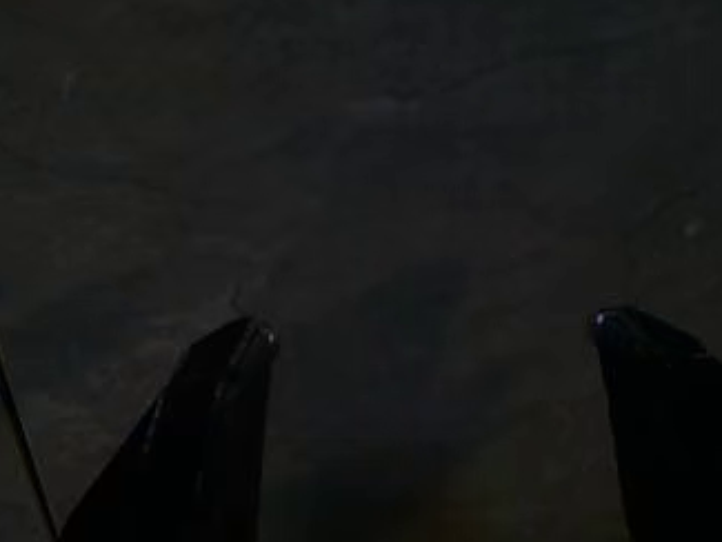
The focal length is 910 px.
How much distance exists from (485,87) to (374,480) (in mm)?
160

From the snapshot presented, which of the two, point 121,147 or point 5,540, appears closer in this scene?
point 121,147

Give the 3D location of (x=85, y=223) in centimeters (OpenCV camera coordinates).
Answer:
(-5.5, -1.0, 18.4)

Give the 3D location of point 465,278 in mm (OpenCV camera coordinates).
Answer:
(26, 2, 225)

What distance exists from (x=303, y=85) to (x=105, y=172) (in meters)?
0.042

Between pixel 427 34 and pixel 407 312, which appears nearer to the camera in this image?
pixel 427 34

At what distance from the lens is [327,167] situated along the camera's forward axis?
0.607 ft

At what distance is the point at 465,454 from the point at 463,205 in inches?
4.76

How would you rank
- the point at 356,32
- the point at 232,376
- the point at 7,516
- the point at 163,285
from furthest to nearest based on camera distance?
the point at 7,516 > the point at 163,285 > the point at 356,32 > the point at 232,376

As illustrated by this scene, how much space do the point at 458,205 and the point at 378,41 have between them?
49 millimetres

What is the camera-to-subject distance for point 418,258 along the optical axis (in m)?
0.215

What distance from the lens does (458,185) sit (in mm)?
198

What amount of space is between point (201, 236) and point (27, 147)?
40 millimetres

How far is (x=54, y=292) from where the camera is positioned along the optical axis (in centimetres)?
19.6

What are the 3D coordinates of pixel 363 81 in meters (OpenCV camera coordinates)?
(0.000, -0.036, 0.171)

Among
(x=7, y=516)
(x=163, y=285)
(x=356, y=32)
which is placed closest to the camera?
(x=356, y=32)

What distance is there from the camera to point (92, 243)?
18.8 cm

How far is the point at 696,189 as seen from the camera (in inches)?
8.61

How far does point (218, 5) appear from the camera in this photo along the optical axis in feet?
0.508

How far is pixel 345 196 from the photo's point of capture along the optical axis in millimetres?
193

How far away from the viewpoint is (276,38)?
0.162m

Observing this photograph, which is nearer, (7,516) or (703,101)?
(703,101)

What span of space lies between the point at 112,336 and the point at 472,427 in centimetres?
12.3
